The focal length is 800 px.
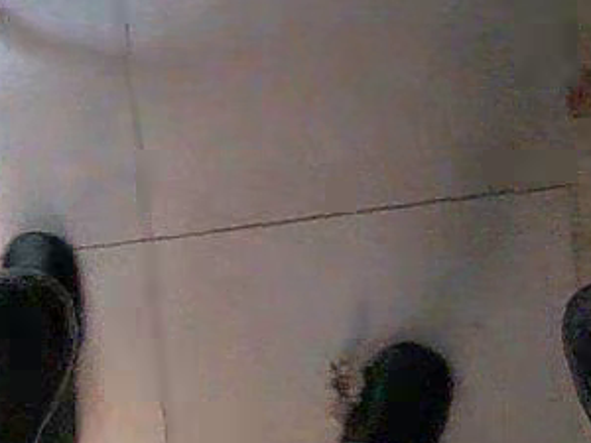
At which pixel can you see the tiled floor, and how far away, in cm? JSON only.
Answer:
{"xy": [304, 28], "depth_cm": 61.9}

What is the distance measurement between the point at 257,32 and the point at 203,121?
0.261ft

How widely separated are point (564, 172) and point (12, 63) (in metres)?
0.439

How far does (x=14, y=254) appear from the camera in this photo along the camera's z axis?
24.37 inches

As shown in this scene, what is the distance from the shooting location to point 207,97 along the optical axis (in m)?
0.623

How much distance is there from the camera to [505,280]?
622mm

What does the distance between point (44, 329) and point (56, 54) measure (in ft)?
1.883

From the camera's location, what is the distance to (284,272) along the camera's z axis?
0.625 meters

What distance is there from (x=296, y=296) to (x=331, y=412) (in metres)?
0.095

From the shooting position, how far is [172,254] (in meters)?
0.626

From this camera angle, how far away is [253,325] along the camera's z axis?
62.6cm

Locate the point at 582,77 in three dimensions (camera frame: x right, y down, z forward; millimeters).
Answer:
(220, -111, 626)

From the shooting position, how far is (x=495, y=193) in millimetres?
624

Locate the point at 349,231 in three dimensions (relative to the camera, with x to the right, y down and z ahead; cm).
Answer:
(4.2, 0.8, 62.4)

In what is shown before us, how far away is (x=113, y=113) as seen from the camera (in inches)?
24.59
